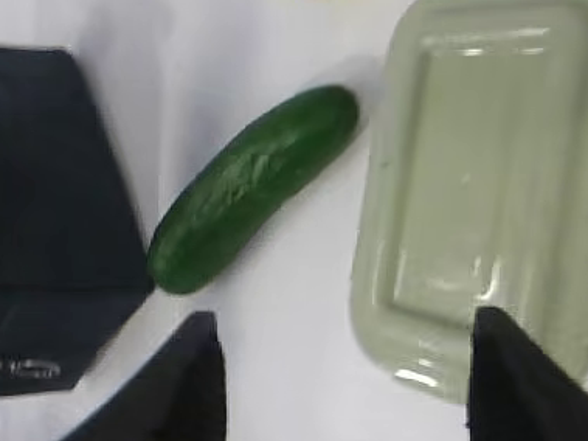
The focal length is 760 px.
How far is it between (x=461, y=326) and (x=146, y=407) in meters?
0.173

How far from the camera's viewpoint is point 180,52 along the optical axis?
0.502 meters

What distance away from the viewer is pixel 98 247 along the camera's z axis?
1.579ft

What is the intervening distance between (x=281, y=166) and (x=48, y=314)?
18.8cm

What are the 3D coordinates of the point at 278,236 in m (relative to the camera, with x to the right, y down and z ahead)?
(-0.008, 0.009, 0.414)

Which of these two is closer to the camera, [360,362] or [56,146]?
[360,362]

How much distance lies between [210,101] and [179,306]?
12.9cm

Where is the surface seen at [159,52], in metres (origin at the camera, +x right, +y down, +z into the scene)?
(-0.091, -0.114, 0.522)

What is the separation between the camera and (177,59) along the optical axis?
50.4 centimetres

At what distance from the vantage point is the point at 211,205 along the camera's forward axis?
0.392 metres

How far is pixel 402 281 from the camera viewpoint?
0.268 meters

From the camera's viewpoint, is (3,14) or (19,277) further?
(3,14)

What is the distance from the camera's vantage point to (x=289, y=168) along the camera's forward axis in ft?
1.196

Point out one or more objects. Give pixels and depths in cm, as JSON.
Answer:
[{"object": "lunch box", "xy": [509, 185], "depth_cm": 23.6}]

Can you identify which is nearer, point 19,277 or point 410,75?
point 410,75

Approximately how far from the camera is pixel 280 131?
1.184 feet

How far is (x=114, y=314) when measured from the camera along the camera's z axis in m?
0.493

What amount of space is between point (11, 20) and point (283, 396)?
49.3 centimetres
